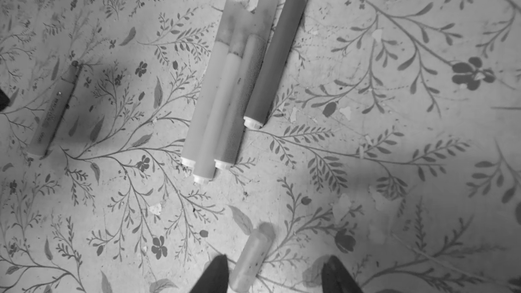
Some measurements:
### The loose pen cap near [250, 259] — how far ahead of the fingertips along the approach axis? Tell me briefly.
Around 3.5 cm to go.

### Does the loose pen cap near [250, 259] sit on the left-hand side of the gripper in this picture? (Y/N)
Y

